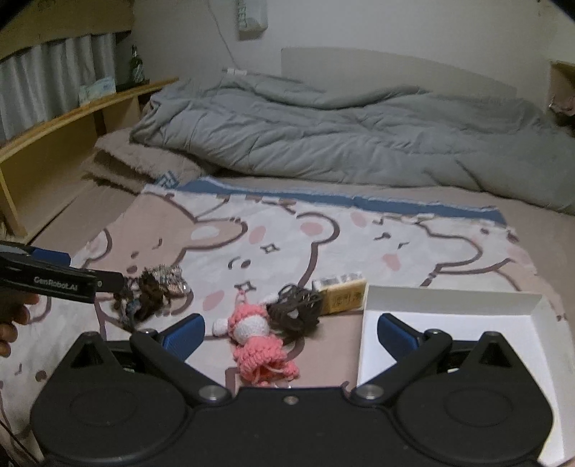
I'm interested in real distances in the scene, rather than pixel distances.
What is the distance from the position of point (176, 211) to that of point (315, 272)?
378 millimetres

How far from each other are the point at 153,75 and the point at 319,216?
1.344 m

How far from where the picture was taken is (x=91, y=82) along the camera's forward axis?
800 mm

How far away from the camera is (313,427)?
46 mm

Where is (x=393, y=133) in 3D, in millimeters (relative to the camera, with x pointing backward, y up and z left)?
(-765, 377, -322)

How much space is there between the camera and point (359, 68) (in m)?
0.950

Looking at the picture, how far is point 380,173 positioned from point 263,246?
419 millimetres

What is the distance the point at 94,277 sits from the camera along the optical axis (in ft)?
0.575

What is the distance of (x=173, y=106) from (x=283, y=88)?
46.1cm

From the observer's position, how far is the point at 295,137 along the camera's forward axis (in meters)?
0.752

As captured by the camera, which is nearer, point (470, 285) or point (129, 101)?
point (470, 285)

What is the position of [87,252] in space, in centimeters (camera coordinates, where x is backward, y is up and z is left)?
(-46.7, -0.4, 45.5)

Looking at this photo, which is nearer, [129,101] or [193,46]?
[129,101]

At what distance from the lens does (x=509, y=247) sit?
0.438m

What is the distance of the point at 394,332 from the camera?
0.108m

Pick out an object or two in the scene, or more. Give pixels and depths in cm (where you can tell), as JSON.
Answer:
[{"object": "pink doll", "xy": [259, 341], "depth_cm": 28.6}, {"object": "green bottle", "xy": [136, 68], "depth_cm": 96.1}, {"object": "dark cord", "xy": [298, 305]}, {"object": "grey duvet", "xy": [341, 137], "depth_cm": 74.0}, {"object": "beige fuzzy blanket", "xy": [119, 158], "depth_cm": 67.7}, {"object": "yellow box", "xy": [341, 291], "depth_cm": 35.4}]

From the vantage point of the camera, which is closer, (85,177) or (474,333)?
(474,333)

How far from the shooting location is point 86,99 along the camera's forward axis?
728 millimetres
